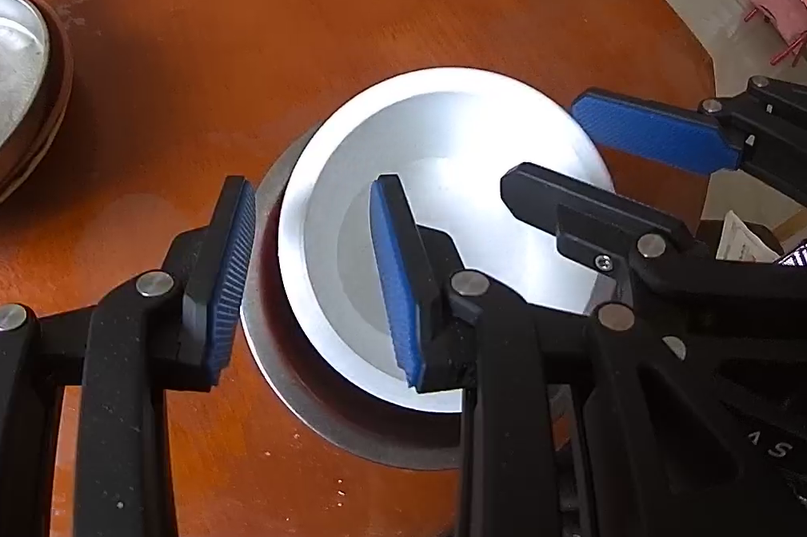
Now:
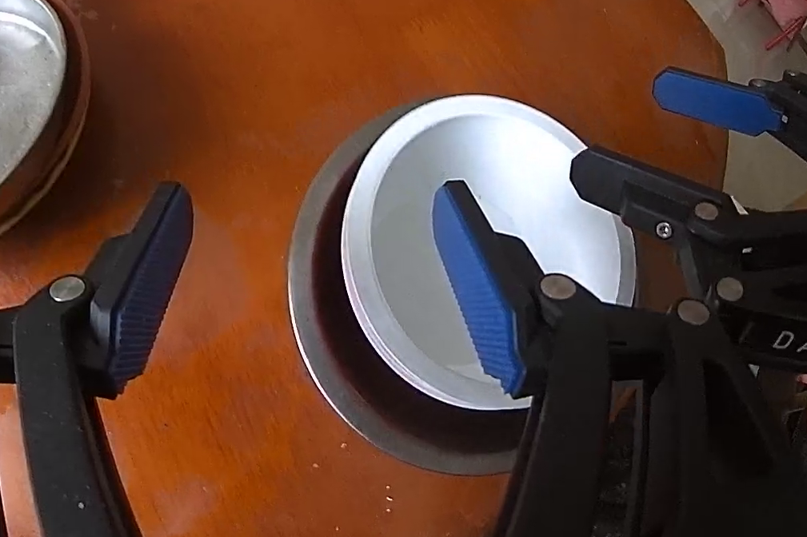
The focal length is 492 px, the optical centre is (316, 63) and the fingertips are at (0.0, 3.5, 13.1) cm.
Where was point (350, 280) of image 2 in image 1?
[285, 273]
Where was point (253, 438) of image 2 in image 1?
[206, 422]
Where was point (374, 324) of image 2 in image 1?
[306, 317]
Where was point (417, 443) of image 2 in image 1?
[366, 437]
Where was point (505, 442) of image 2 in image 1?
[445, 439]
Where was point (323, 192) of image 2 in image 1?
[275, 185]
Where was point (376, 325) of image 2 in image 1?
[307, 319]
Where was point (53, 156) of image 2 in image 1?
[33, 146]
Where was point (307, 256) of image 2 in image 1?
[257, 249]
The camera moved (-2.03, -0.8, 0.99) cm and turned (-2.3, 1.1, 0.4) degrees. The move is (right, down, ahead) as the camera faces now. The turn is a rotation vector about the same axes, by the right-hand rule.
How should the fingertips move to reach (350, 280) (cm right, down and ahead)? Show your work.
In image 1: (285, 273)
Lens distortion: small
With the camera's turn undone = (285, 273) rotated by (2.3, -1.1, -0.4) degrees = (277, 251)
Shift in x = 277 − 350 = -73 px
Pixels from centre = 277 − 316 = -39 px
Depth = (focal length × move right − pixels from centre × move ahead) / shift = (492 × (-2.03) − (-39) × 0.99) / (-73) = (-998.76 − (-38.61)) / (-73) = -960.15 / (-73) = 13.2 cm
Right of the camera ≈ 1.0 cm
Down from the camera ≈ 6.3 cm
Offset = (right, down, depth) − fingertips = (1.0, 6.3, 13.2) − (0.0, 3.5, 13.1) = (1.0, 2.8, 0.1) cm
Is that point where the fingertips would close? no
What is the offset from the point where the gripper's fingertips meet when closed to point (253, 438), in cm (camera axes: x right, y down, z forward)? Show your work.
In image 1: (206, 422)
Lens distortion: too large to triangulate
Estimated depth ≈ 14.2 cm
Right of the camera ≈ -2.4 cm
Down from the camera ≈ 13.9 cm
Offset = (right, down, depth) − fingertips = (-2.4, 13.9, 14.2) − (0.0, 3.5, 13.1) = (-2.4, 10.4, 1.1) cm
Is that point where the fingertips would close? no
